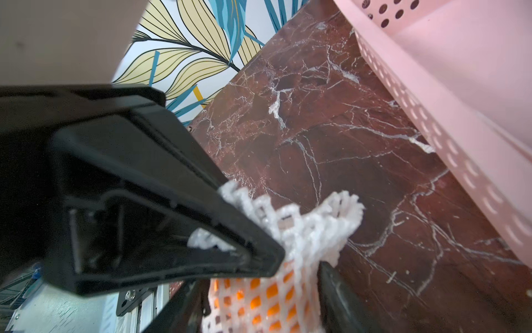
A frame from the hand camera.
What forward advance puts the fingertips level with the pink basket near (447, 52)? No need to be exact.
14 centimeters
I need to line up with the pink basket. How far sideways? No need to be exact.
right 18 centimeters
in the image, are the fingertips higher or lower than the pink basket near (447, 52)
lower
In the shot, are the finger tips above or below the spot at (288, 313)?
above
